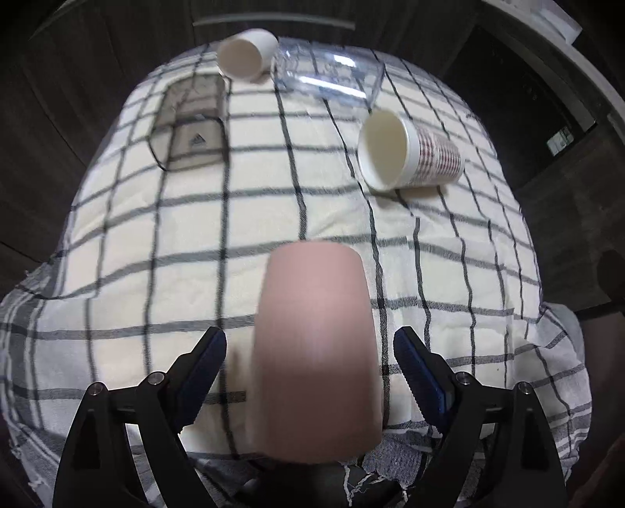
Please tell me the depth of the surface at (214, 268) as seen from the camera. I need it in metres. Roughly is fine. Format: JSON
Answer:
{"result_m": 0.17}
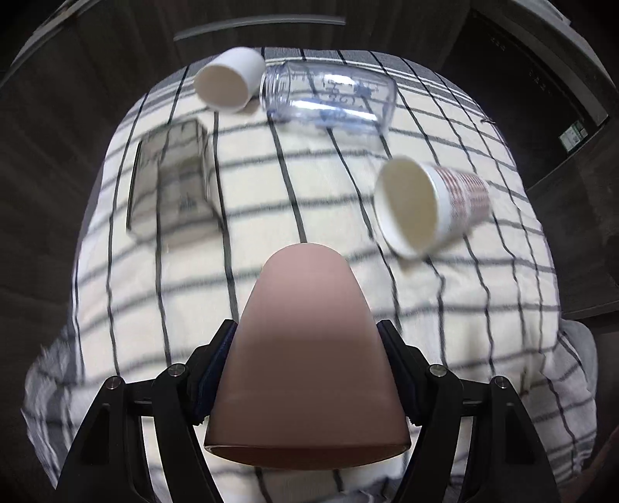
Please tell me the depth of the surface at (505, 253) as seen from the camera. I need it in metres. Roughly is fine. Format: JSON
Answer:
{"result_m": 0.19}
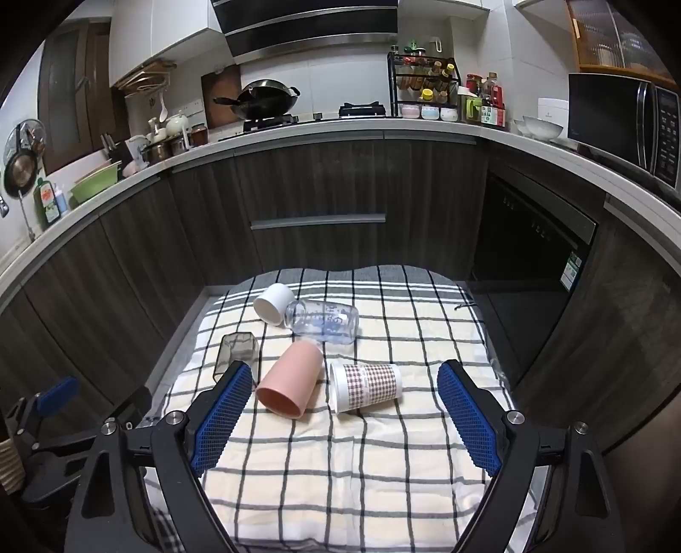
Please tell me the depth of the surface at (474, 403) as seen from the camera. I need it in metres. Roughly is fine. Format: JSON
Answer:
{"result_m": 0.08}
